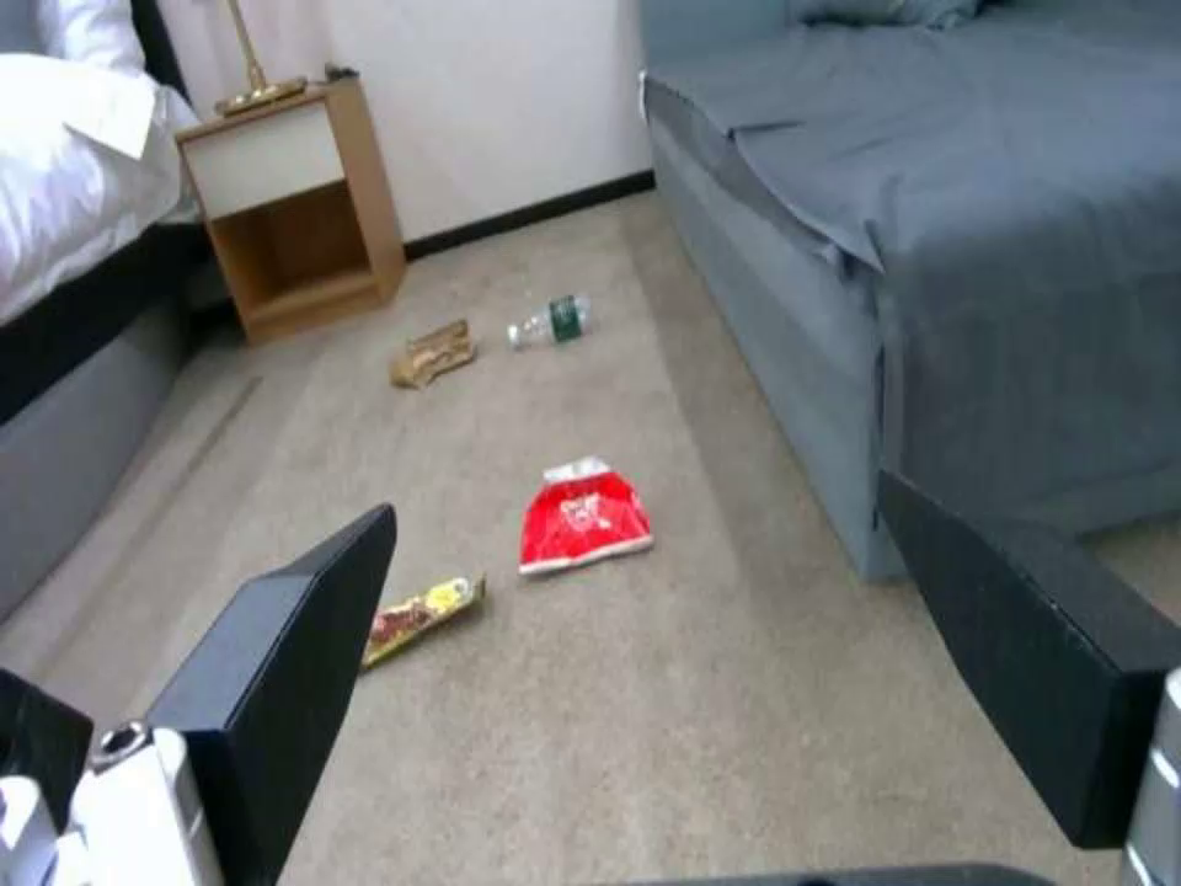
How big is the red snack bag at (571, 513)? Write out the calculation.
Actual size ~ 14.9 cm
Opposite edges: (523, 526), (638, 497)
Size in pixels = sqrt((638 - 523)**2 + (526 - 497)**2) = 119 px
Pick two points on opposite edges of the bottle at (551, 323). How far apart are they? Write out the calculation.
Actual size ~ 17.1 cm
Opposite edges: (508, 338), (588, 311)
Size in pixels = sqrt((588 - 508)**2 + (338 - 311)**2) = 84 px
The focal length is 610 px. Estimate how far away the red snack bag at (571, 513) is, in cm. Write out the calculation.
Distance from the camera = focal length * actual size / size in pixels = 610 * 14.9 / 119 = 76.4 cm
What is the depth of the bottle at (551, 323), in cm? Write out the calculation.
Distance from the camera = focal length * actual size / size in pixels = 610 * 17.1 / 84 = 124.2 cm
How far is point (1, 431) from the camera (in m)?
1.001
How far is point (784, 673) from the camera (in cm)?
58.3
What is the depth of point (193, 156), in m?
1.484
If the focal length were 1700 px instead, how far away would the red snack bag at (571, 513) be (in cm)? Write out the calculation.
Distance from the camera = focal length * actual size / size in pixels = 1700 * 14.9 / 119 = 212.9 cm
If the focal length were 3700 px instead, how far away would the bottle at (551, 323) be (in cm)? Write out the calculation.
Distance from the camera = focal length * actual size / size in pixels = 3700 * 17.1 / 84 = 753.2 cm
